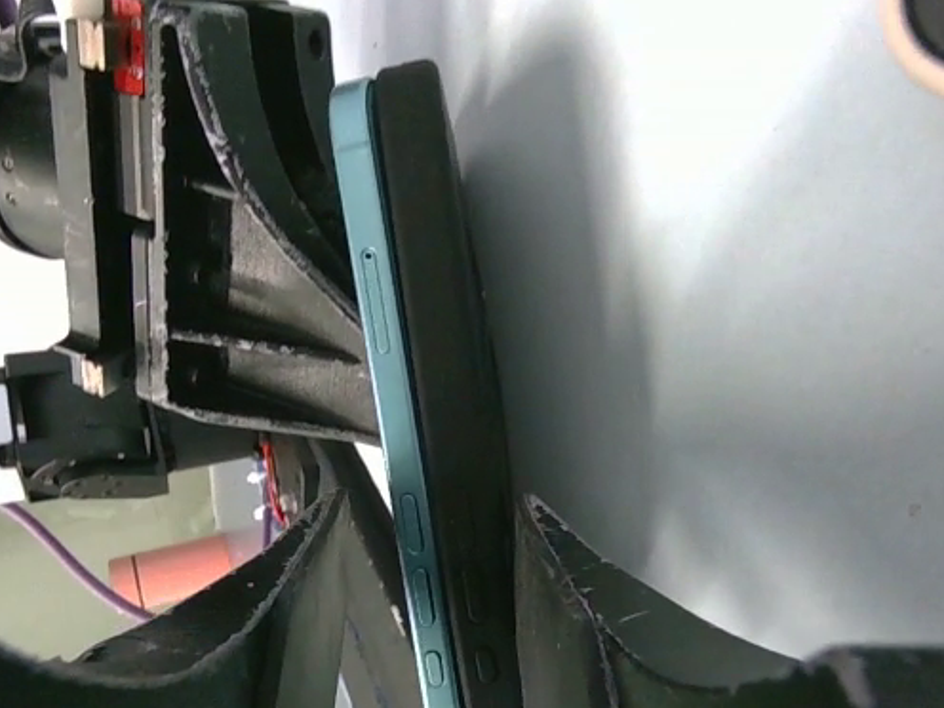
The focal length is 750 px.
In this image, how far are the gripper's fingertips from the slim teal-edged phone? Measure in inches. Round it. approximately 3 in
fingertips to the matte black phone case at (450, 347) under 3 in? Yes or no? yes
